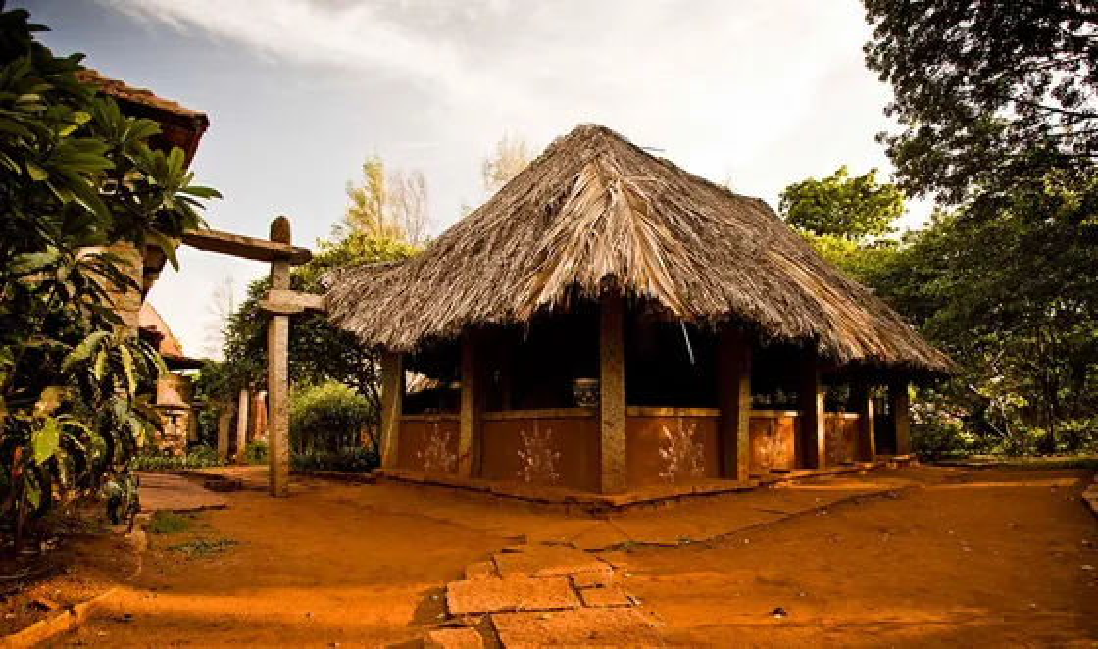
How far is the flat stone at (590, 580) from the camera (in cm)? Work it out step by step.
Edge pixels: (572, 581), (614, 578)
Real size ≈ 24.4 cm
Size in pixels = √((614 - 572)² + (581 - 578)²) = 42 px
Focal length ≈ 610 px
Distance = focal length · real size / size in pixels = 610 · 24.4 / 42 = 354.4 cm
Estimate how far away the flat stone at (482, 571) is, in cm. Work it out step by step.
Edge pixels: (463, 574), (496, 567)
Real size ≈ 21.3 cm
Size in pixels = √((496 - 463)² + (574 - 567)²) = 34 px
Distance = focal length · real size / size in pixels = 610 · 21.3 / 34 = 382.1 cm
